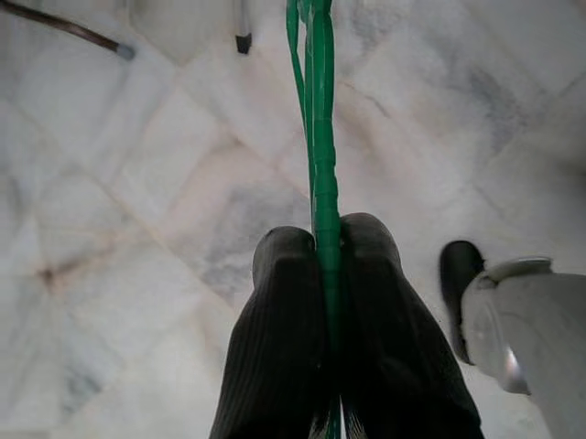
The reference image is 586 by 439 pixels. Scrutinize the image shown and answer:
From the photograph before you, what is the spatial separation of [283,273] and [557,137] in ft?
2.247

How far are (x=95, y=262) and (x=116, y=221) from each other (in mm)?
97

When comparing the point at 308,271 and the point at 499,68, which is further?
the point at 499,68

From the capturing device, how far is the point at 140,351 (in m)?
0.723

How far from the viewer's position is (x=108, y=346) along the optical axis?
74.2 centimetres

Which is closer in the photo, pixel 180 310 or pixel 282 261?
pixel 282 261

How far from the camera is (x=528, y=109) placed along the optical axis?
0.601 metres

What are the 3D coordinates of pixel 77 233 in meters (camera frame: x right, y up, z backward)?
(-0.455, -0.032, -0.779)

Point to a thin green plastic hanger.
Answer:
[322, 156]

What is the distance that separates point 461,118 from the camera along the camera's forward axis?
0.620 m

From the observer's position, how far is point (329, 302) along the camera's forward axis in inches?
2.75

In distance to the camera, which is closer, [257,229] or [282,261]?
[282,261]

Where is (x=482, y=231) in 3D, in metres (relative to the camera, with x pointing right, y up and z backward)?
(0.305, -0.022, -0.606)

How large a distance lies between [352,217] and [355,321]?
0.032 m

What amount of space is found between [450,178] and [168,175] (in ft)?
1.697

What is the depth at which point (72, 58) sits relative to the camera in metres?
0.823

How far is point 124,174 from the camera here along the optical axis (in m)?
0.755

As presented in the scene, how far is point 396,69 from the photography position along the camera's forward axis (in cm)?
64.3
